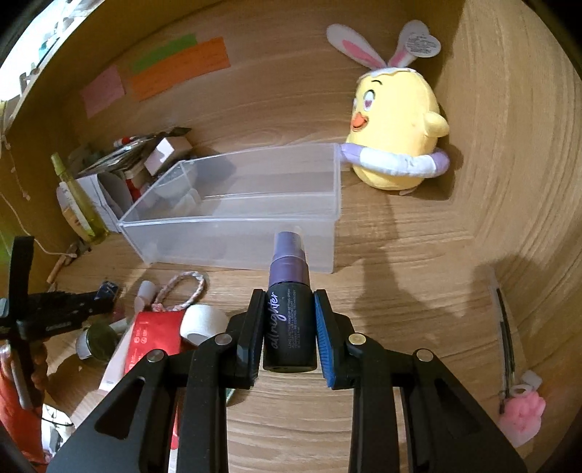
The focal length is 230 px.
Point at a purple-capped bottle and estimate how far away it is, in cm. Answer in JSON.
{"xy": [290, 317], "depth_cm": 9.9}
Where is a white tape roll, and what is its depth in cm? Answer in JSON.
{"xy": [203, 321], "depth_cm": 15.9}
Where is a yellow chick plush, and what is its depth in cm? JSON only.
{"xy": [397, 117], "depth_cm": 20.5}
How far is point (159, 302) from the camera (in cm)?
22.0
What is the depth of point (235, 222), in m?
0.184
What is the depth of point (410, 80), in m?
0.184
